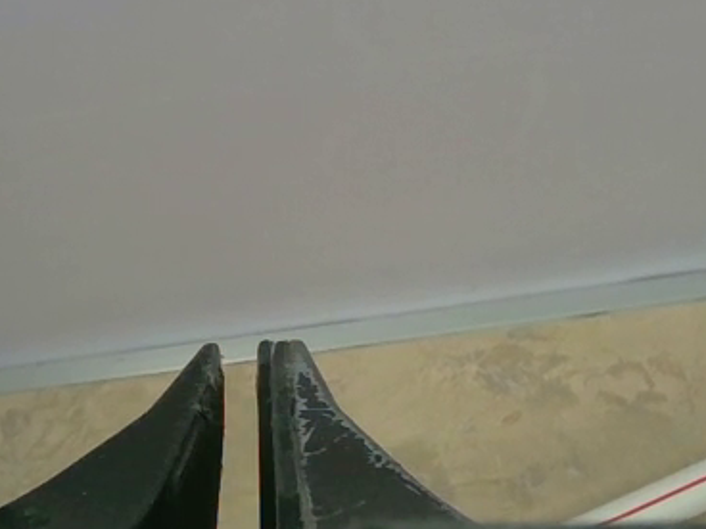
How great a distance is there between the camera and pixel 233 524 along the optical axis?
51.1 cm

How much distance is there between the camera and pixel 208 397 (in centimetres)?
11.5

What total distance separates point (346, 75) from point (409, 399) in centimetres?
22.8

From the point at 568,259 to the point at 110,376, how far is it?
33.2 centimetres

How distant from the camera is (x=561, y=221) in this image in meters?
0.543

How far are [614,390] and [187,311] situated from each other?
29.0 centimetres

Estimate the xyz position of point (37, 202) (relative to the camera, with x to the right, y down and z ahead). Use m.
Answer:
(-0.189, -0.037, 0.480)

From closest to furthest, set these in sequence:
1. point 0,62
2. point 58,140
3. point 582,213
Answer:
point 0,62 < point 58,140 < point 582,213

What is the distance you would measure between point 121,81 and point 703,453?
40.2 centimetres

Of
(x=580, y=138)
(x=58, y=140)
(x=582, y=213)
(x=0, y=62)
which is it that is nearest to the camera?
(x=0, y=62)

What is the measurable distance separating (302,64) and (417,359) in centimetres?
23.5

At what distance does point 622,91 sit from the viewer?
461 millimetres

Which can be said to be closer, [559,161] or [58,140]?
[58,140]

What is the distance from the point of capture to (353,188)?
499mm

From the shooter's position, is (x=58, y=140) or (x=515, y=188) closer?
(x=58, y=140)

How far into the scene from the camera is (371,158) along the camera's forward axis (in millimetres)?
481

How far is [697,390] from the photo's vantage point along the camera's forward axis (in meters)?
0.539

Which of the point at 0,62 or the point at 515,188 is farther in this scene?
the point at 515,188

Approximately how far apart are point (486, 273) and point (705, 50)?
7.95 inches

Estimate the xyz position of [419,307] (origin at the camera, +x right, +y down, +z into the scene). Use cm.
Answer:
(4.6, 3.0, 59.5)

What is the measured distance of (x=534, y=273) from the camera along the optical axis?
0.582m

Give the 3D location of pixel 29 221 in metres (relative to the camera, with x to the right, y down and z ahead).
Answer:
(-0.198, -0.026, 0.491)

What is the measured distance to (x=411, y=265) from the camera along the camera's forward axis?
56.3 cm
